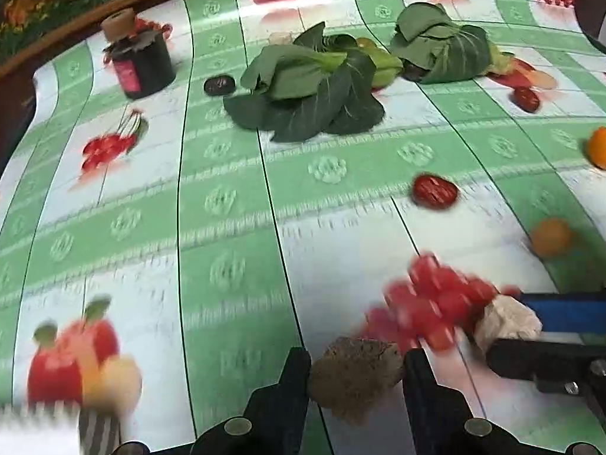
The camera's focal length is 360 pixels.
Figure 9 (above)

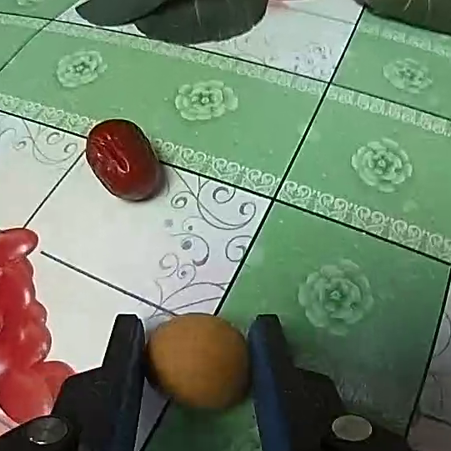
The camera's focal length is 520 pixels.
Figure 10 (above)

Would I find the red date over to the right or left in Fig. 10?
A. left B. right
A
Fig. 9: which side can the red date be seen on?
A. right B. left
A
